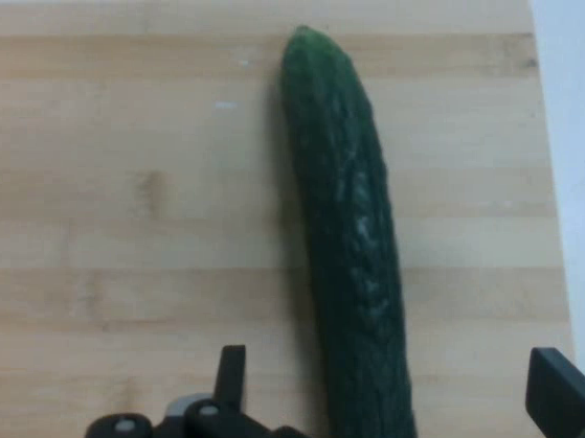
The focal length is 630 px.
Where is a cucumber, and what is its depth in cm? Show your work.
Position in the image: (337, 157)
Opposite edges: (309, 251), (393, 238)
Size in the image = √((393 - 309)² + (251 - 238)²) = 85 px
Real size ≈ 3.5 cm
Distance = focal length × real size / size in the image = 630 × 3.5 / 85 = 25.9 cm
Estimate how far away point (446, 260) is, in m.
0.288
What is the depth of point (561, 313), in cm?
28.2
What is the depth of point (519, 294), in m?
0.284
